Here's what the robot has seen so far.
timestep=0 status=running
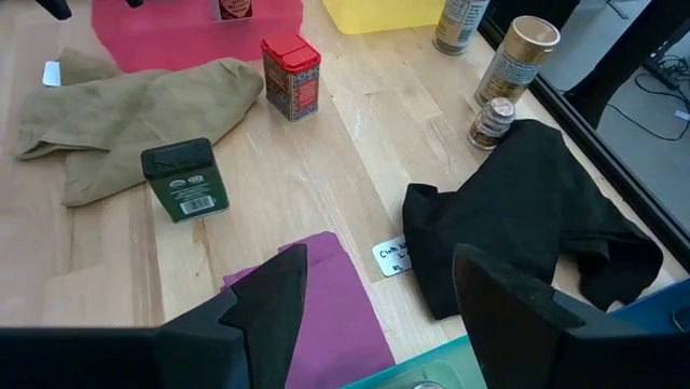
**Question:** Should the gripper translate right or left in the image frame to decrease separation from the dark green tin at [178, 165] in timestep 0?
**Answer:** left

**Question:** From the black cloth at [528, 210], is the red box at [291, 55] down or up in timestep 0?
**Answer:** up

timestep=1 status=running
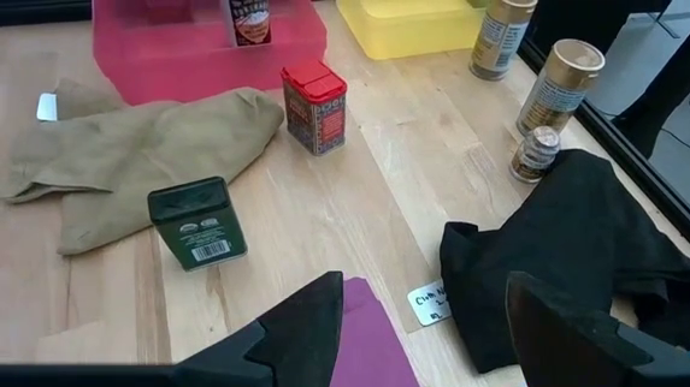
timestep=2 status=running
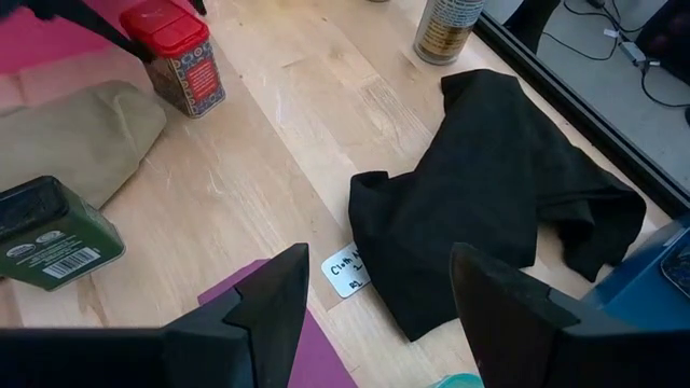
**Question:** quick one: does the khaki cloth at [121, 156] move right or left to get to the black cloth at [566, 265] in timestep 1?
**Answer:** right

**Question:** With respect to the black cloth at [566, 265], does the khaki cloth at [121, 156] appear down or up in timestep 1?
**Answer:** up

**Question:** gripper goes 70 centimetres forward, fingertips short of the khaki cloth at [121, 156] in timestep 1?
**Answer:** No.

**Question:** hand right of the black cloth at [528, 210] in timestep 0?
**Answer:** No.

